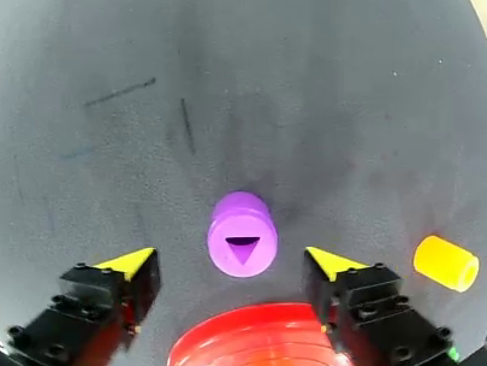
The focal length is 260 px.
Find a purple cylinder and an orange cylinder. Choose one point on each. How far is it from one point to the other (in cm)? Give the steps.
Purple cylinder: at (243, 232), depth ≈ 10.5 cm
Orange cylinder: at (446, 261), depth ≈ 12.4 cm
Difference across the image ≈ 14.9 cm
Depth difference = 12.4 − 10.5 = 1.9 cm
Straight-line distance = √(difference across the image² + depth difference²) = √(14.9² + 1.9²) = 15.0 cm
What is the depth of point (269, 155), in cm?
15.5
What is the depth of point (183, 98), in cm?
15.4
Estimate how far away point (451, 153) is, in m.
0.154
